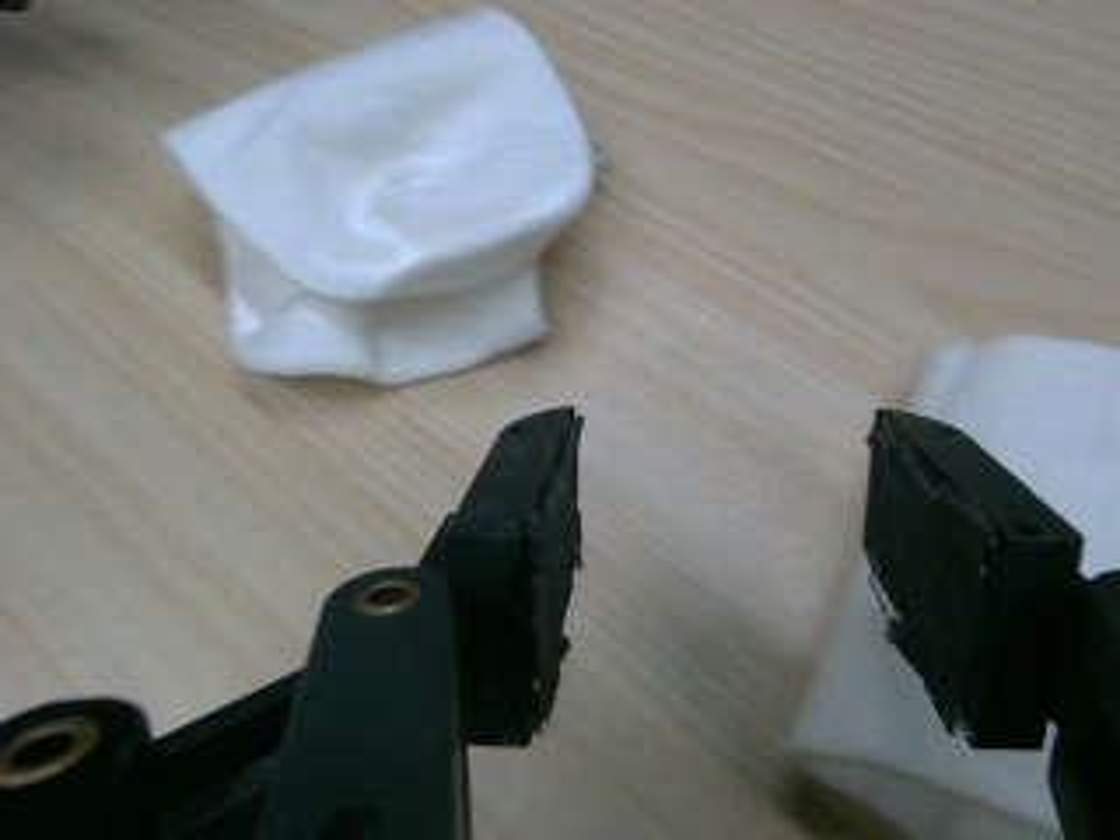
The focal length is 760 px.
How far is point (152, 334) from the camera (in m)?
0.164
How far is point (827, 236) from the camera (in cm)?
18.0
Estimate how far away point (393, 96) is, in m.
0.171
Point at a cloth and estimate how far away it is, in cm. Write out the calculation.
Location: (393, 173)
Endpoints: (225, 269), (590, 147)
Size in the image = √((590 - 225)² + (269 - 147)²) = 385 px
True size ≈ 8.4 cm
Distance = focal length · true size / size in the image = 760 · 8.4 / 385 = 16.6 cm
